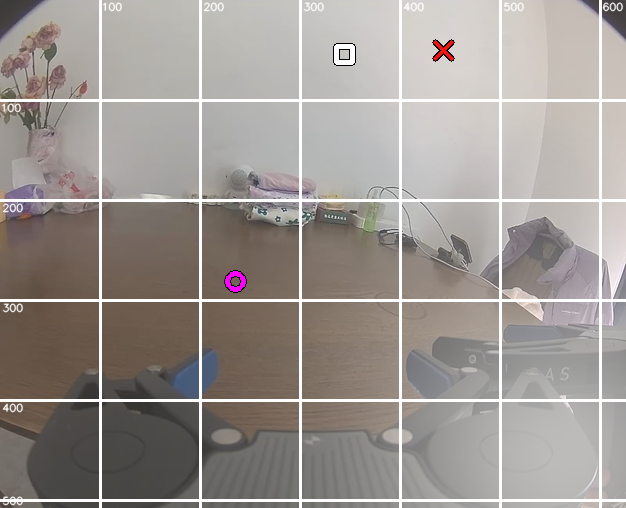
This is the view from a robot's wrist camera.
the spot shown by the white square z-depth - 69.8 cm
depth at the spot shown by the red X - 73.7 cm
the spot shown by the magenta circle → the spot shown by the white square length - 81.7 cm
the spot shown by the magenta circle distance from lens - 36.2 cm
